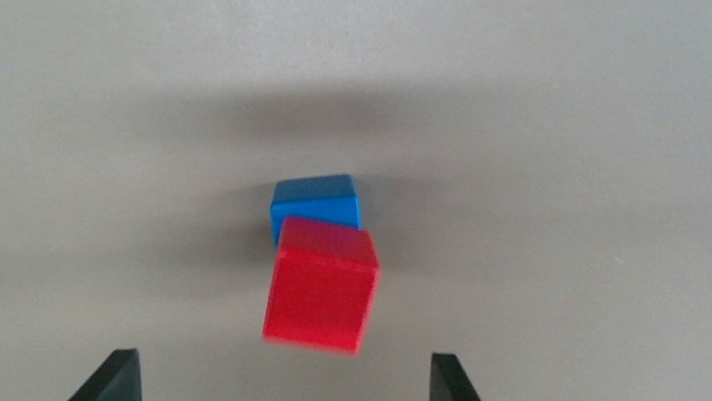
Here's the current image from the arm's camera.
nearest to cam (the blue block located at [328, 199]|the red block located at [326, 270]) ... The red block
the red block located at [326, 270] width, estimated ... 5.0 centimetres
